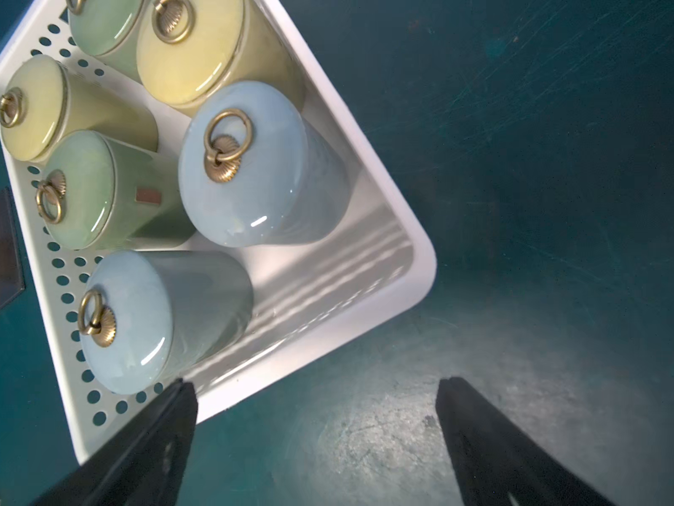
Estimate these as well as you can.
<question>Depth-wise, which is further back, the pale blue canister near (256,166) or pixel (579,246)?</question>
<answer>pixel (579,246)</answer>
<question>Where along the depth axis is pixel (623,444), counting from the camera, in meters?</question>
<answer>0.170</answer>
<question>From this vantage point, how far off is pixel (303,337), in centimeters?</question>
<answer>13.4</answer>
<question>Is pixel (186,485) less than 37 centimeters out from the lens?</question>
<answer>yes</answer>
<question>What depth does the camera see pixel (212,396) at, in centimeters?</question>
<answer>14.7</answer>
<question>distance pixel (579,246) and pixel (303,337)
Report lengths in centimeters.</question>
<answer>16.5</answer>
